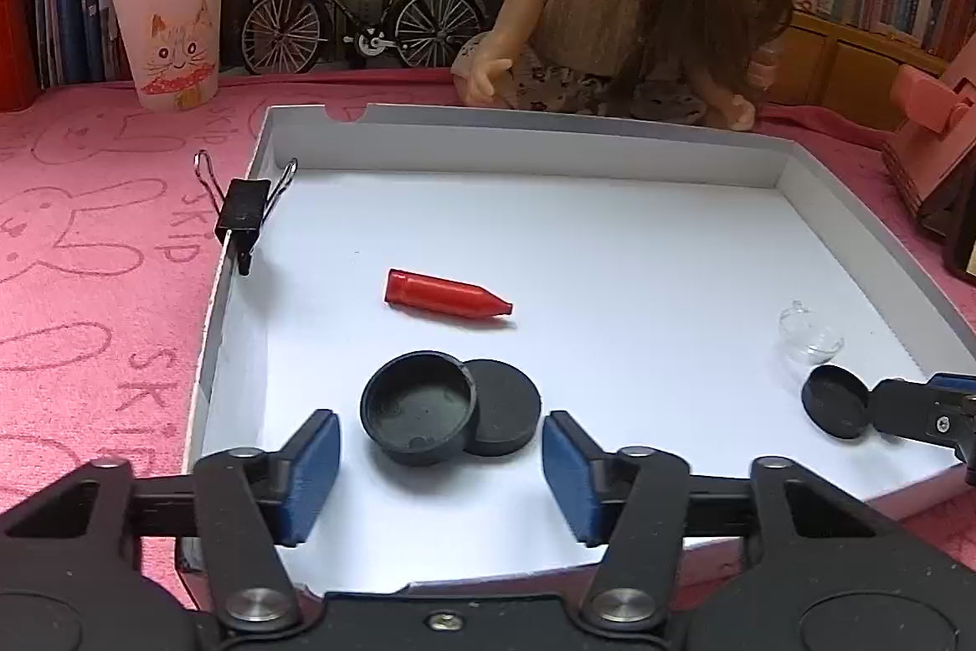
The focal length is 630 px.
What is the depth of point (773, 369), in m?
0.224
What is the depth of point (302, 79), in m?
0.399
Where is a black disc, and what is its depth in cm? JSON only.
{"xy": [507, 406], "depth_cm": 18.9}
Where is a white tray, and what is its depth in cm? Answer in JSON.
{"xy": [616, 147], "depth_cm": 31.8}
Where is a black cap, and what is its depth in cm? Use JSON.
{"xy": [419, 419], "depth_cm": 18.0}
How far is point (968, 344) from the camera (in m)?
0.205
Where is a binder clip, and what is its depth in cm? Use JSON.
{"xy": [244, 222], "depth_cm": 20.6}
